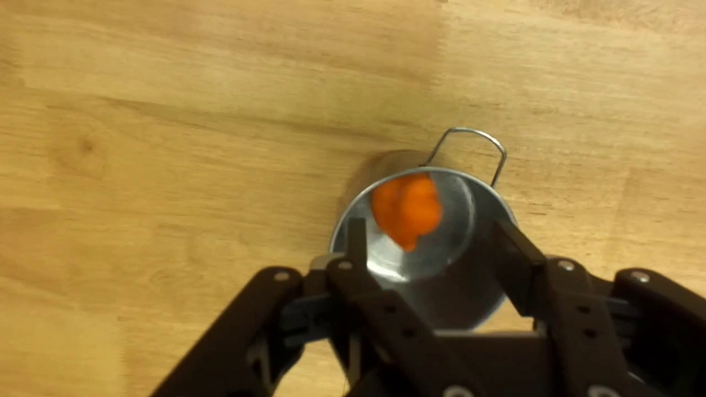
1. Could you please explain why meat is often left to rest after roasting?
Resting helps the meat keep its juices when it is cut.
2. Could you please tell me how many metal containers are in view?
There is one metal container in view.
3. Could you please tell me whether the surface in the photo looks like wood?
Yes, the surface looks like wood.
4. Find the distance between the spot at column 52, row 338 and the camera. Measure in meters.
0.291 m
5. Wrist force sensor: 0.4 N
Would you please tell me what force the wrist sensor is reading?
The wrist force sensor is reading 0.4 N.
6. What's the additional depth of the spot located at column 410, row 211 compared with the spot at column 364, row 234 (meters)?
0.069 m
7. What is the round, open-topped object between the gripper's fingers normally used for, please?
Holding things
